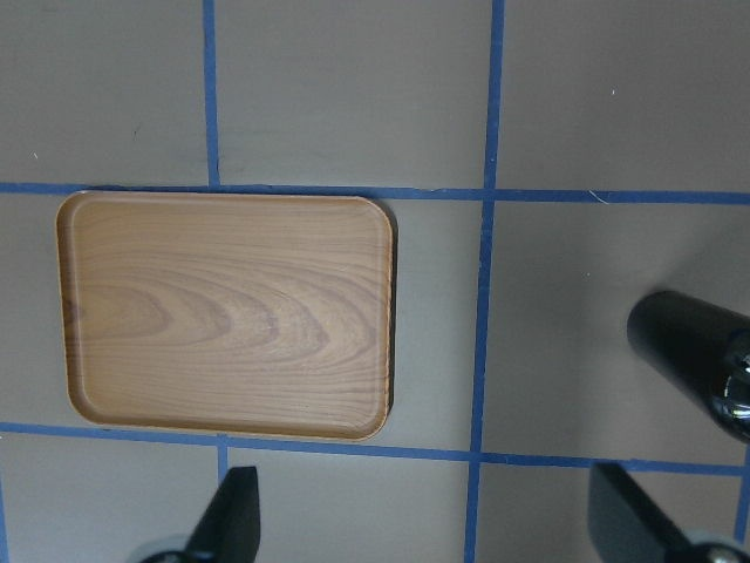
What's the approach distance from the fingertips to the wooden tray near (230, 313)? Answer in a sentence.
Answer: The forward distance from the fingertips along the gripper's axis to the wooden tray near (230, 313) is 34.1 centimeters.
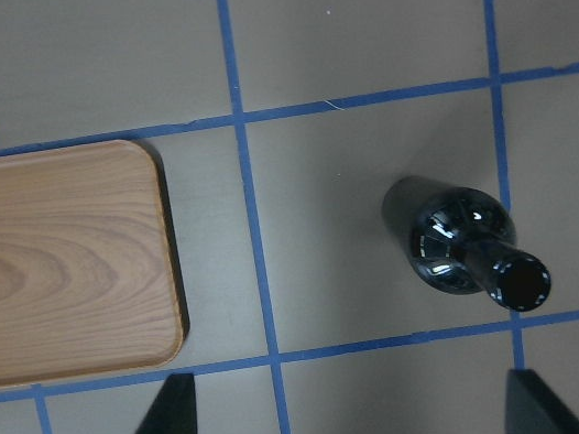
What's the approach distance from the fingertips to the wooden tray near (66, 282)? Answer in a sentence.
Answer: The forward distance from the fingertips along the gripper's axis to the wooden tray near (66, 282) is 33.4 centimeters.
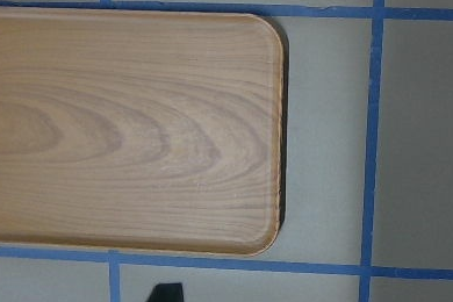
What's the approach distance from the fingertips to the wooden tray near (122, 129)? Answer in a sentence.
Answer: The forward distance from the fingertips along the gripper's axis to the wooden tray near (122, 129) is 33.6 centimeters.
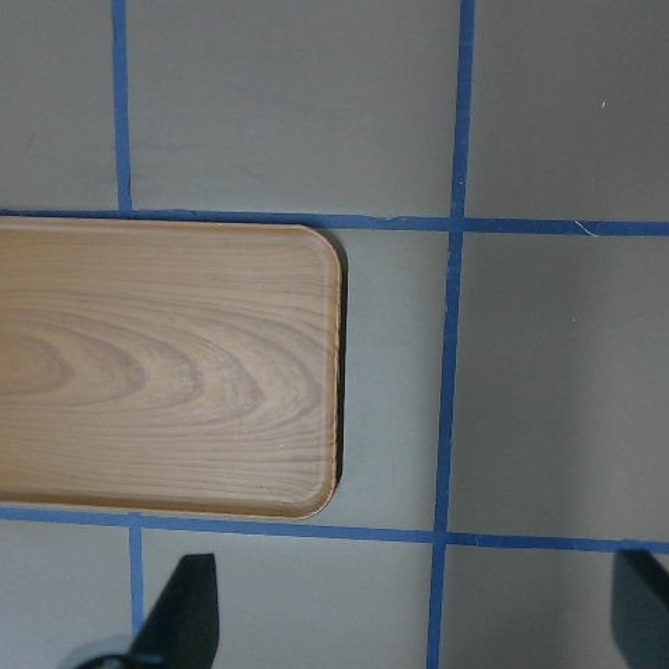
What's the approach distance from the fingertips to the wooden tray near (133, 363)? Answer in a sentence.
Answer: The forward distance from the fingertips along the gripper's axis to the wooden tray near (133, 363) is 33.4 centimeters.
